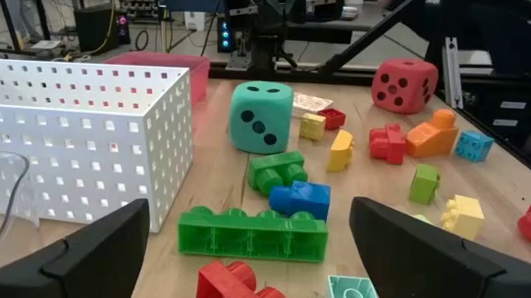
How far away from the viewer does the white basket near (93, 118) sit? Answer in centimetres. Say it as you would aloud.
Twenty-four centimetres
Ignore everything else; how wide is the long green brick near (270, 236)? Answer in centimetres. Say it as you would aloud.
Four centimetres
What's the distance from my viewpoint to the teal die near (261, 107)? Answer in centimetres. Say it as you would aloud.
Forty centimetres
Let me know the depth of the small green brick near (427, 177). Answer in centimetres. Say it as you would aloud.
Thirty-three centimetres
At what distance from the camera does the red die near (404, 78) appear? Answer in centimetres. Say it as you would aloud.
Fifty-four centimetres
